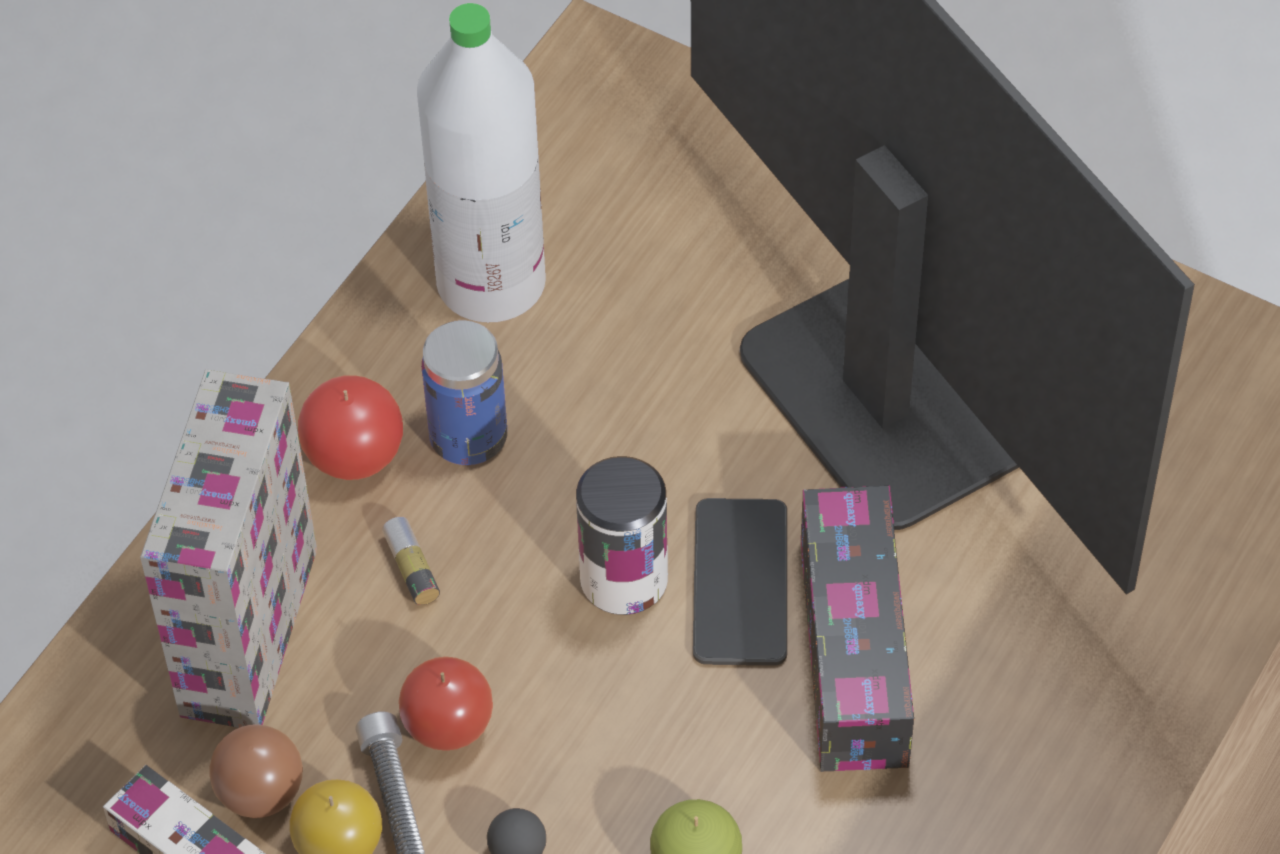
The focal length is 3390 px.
Q: What's the actual width across the jar? (in centimeters) Round it. Digits only.
A: 6
Q: Quick one: is the ball at column 256, row 771 under 4.1 cm wide?
A: No.
